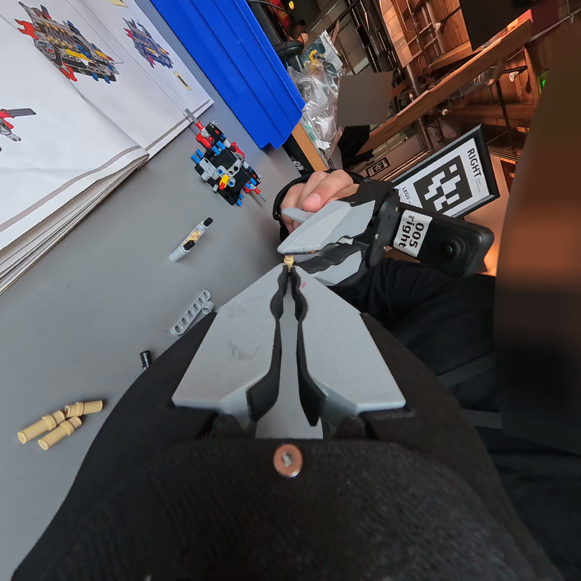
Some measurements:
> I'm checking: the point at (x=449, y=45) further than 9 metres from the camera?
no
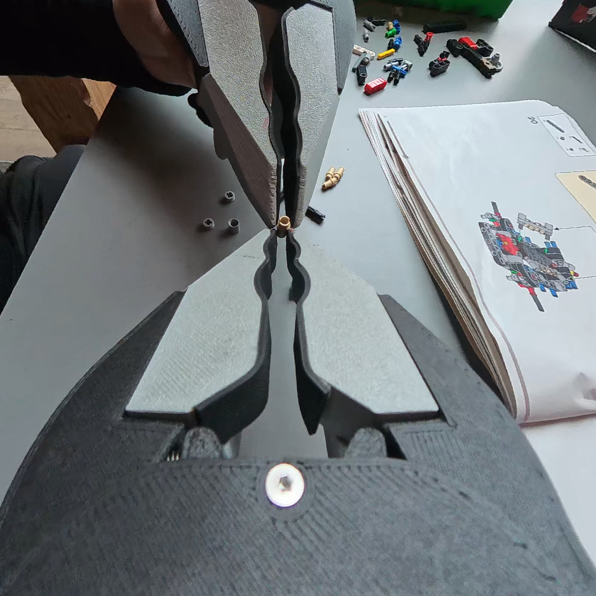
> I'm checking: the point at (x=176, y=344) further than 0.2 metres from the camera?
no
